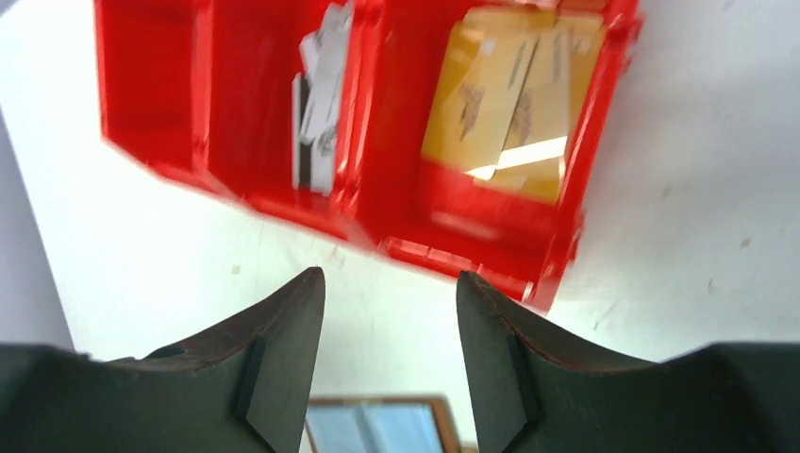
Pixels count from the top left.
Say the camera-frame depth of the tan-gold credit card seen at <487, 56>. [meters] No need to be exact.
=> 0.24 m.
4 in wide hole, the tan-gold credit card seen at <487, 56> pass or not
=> Yes.
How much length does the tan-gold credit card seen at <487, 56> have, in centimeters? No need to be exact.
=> 8 cm.
